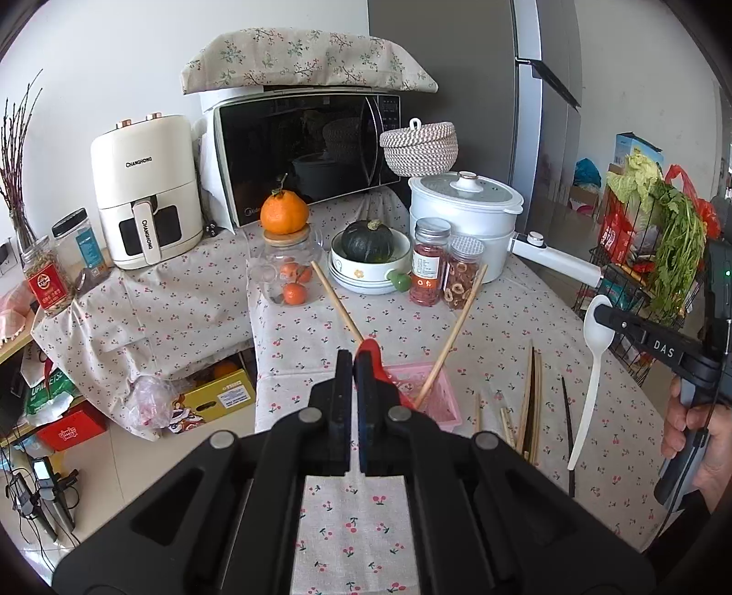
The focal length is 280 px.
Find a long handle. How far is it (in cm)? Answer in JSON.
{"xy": [556, 261], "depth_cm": 43.1}
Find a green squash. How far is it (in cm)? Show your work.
Location: (368, 256)
Opposite edges: (341, 241), (393, 241)
Span in pixels = 393 - 341 = 52 px
True span ≈ 9.5 cm
Distance = focal length · true span / span in pixels = 280 · 9.5 / 52 = 51.2 cm
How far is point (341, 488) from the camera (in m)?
0.248
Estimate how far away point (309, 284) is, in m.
0.548
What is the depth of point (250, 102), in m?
0.397
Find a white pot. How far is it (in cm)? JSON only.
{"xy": [465, 215], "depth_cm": 43.4}
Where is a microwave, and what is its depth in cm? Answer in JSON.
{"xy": [302, 151], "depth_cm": 52.1}
